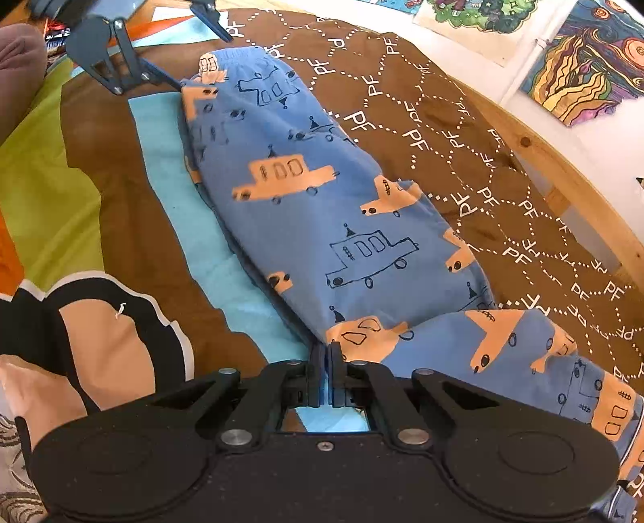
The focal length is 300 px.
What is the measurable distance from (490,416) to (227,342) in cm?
12.5

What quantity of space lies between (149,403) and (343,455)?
0.05 metres

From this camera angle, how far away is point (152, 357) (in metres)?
0.12

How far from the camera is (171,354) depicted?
0.12 meters

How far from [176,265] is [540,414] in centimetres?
19.9

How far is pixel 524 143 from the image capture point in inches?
16.12

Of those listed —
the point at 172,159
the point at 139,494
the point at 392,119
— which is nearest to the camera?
the point at 139,494

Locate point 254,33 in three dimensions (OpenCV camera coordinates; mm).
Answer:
(-90, -300, 303)

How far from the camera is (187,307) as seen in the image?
158mm

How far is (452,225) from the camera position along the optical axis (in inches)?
12.14

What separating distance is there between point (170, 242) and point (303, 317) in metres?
0.11

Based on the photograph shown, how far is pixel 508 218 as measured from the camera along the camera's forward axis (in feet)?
1.21

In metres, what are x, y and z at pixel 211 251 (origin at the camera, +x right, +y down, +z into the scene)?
(-0.077, -0.007, 0.201)

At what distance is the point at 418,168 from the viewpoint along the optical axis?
0.33m

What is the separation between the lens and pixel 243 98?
0.875 ft

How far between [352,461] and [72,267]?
156 millimetres

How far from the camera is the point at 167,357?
119 millimetres

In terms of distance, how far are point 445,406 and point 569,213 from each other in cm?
51.7

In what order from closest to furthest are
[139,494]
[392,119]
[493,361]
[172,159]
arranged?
1. [139,494]
2. [493,361]
3. [172,159]
4. [392,119]

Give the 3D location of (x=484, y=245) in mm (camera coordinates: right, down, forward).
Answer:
(177, -19, 294)

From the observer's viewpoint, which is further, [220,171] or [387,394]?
[220,171]

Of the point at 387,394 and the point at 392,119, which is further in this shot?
the point at 392,119

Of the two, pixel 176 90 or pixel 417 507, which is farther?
pixel 176 90
